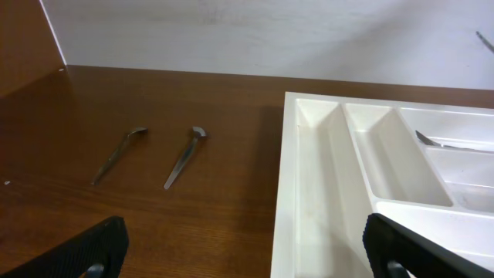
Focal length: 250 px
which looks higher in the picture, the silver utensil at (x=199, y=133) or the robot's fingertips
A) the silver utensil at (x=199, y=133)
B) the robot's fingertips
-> A)
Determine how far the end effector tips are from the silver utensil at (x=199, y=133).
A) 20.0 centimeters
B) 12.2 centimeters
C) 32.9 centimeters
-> C)
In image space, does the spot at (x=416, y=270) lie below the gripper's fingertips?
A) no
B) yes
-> B)
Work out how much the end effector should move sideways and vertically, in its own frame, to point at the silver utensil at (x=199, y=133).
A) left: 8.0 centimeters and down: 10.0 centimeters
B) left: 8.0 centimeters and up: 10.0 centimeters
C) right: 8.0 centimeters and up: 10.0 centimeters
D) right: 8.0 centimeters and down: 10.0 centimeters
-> A)
